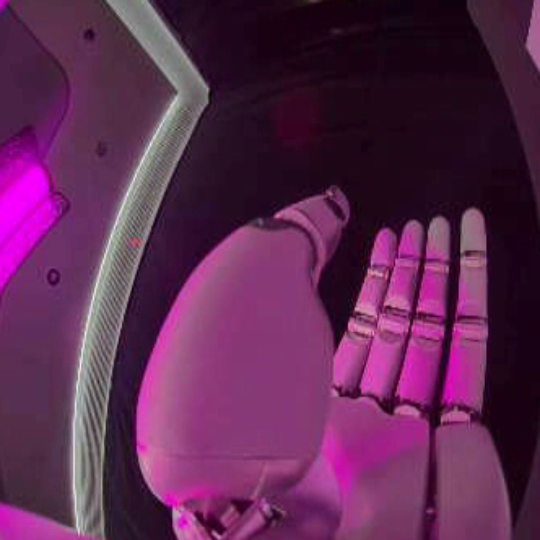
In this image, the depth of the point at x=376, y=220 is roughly 0.595 meters.
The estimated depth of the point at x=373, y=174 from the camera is 0.644 meters.
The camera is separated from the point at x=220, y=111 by 1.296 meters.
